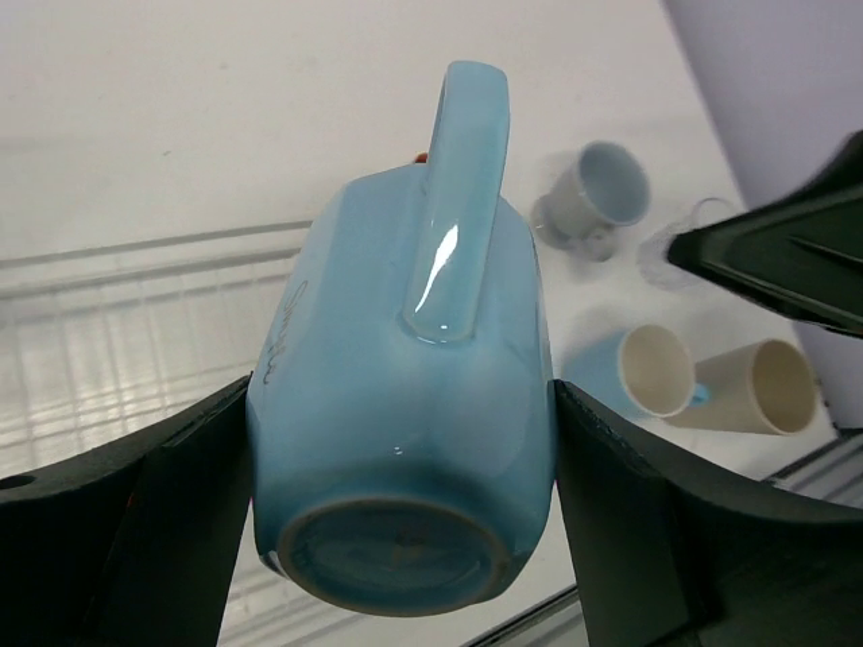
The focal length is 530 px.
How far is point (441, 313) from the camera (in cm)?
10.3
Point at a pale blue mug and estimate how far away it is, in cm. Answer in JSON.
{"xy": [399, 411], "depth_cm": 9.7}
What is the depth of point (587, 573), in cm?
11.3
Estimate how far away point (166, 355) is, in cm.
41.2
